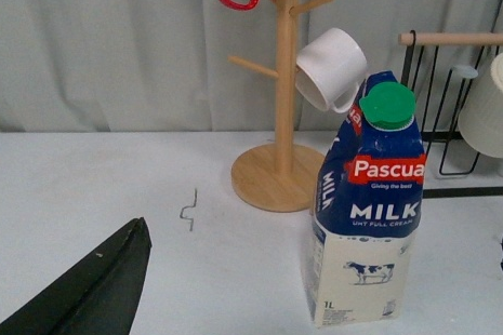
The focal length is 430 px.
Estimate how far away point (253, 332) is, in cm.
35.8
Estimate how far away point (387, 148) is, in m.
0.268
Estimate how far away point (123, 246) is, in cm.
8.6
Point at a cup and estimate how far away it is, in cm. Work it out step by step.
Pixel: (333, 65)
Edges: (306, 98), (358, 45)
Size in pixels = √((358 − 306)² + (98 − 45)²) = 74 px
True size ≈ 8.4 cm
Depth = focal length × true size ÷ size in pixels = 430 × 8.4 ÷ 74 = 48.8 cm
